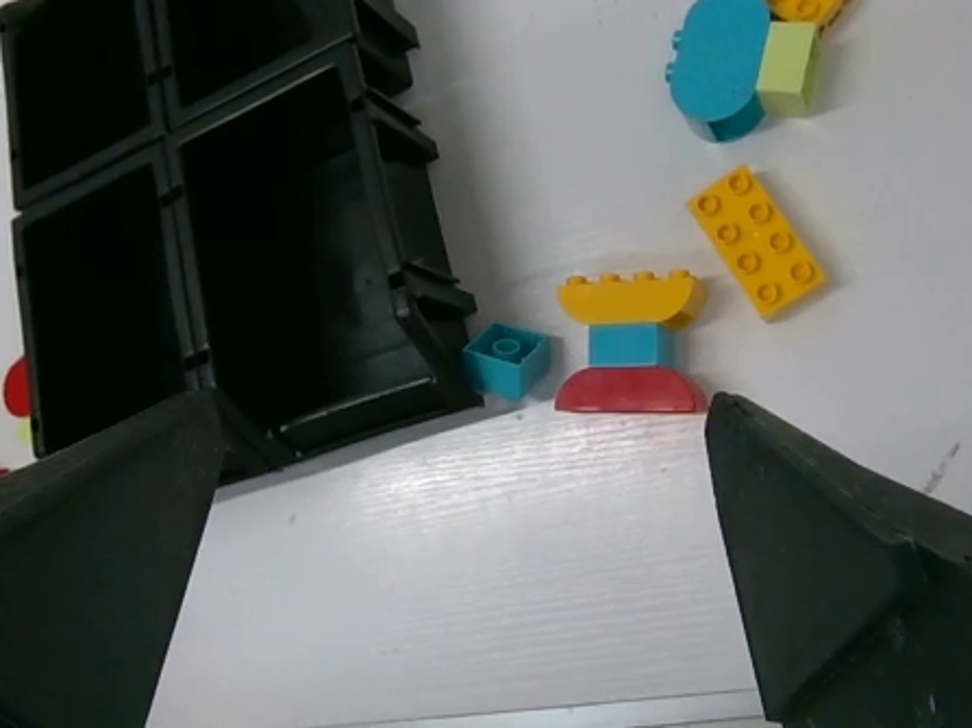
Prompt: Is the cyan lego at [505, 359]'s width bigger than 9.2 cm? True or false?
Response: false

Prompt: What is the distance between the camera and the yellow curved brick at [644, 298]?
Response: The z-distance from the camera to the yellow curved brick at [644, 298] is 37 cm.

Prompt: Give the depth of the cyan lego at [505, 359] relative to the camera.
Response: Looking through the camera, the cyan lego at [505, 359] is about 40 cm away.

